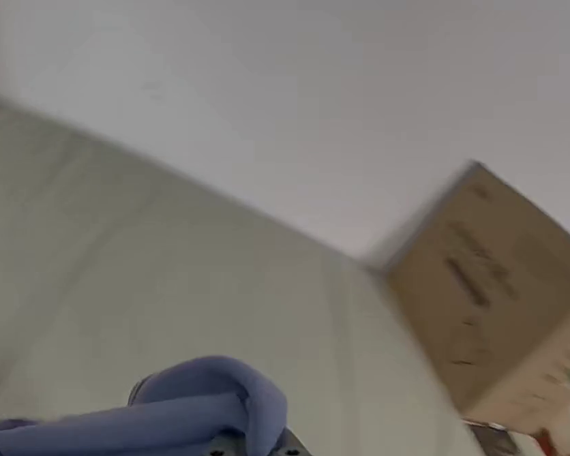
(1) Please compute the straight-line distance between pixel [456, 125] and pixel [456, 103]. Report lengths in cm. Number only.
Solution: 6.7
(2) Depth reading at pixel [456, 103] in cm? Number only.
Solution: 103.4
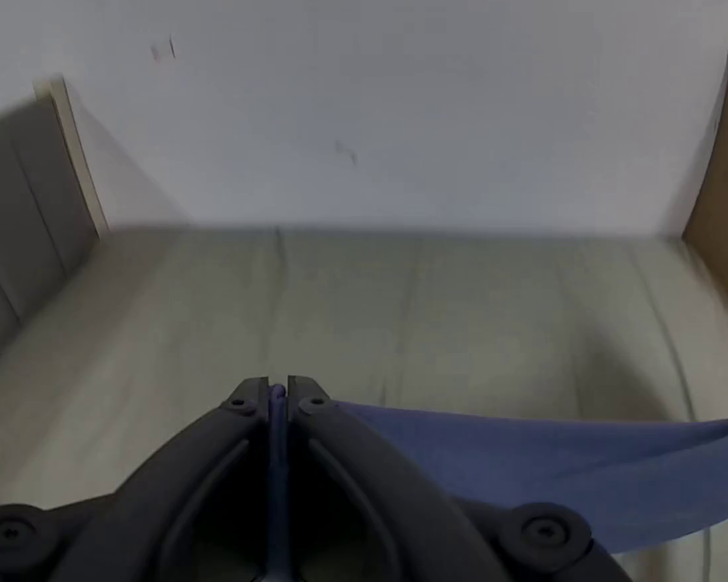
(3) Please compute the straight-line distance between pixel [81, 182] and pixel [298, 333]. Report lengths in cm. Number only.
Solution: 57.8
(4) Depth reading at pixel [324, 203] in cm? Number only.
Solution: 72.0
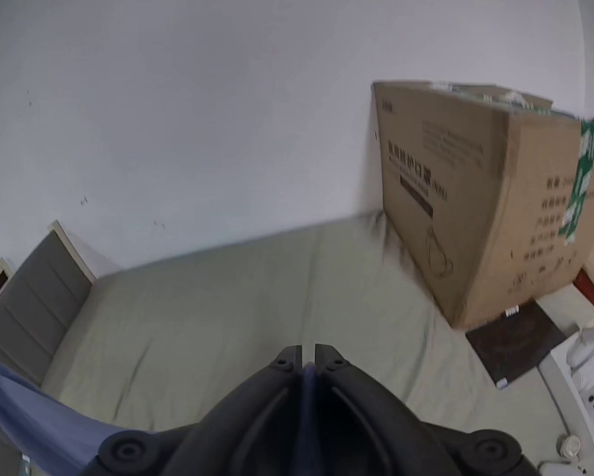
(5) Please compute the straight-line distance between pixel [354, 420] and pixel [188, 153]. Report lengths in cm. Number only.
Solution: 92.7
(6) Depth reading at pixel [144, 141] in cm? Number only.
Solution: 76.9
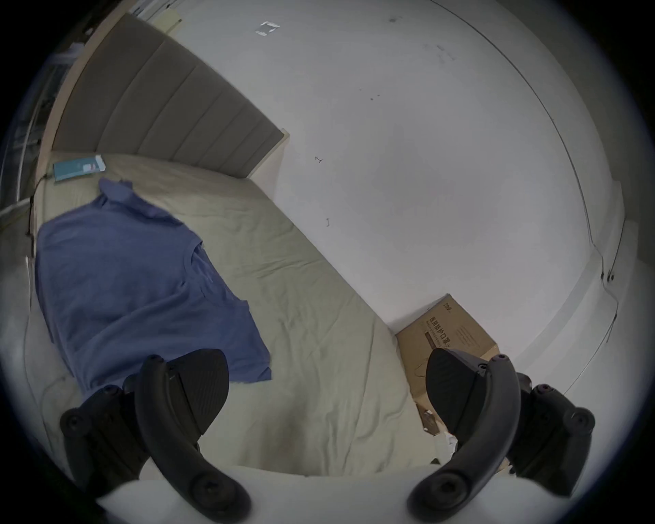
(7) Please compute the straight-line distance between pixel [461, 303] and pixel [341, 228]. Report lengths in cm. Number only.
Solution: 103.8
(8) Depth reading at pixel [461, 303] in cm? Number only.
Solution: 119.9
